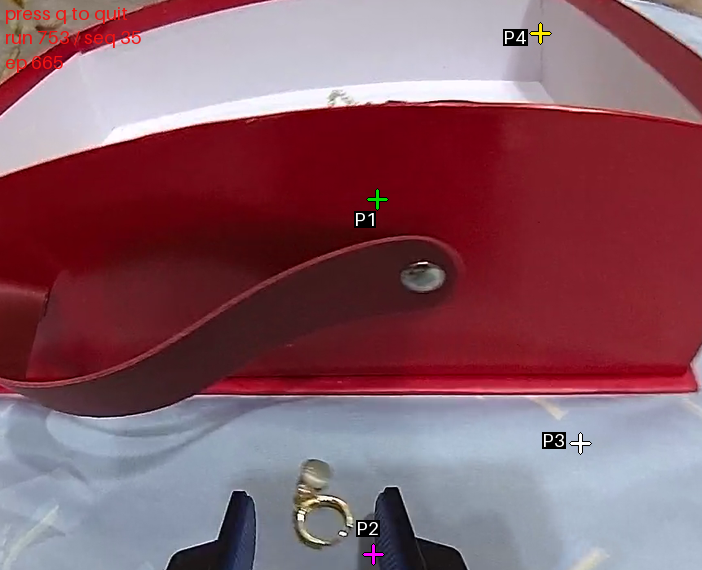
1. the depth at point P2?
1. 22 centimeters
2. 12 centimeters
2
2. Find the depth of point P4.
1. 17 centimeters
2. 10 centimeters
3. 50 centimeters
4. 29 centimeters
4
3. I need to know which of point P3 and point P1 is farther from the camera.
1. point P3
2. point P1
1
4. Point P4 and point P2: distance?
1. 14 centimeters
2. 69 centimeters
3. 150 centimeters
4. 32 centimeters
4
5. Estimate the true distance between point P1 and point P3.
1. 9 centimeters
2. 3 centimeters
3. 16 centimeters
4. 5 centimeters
1
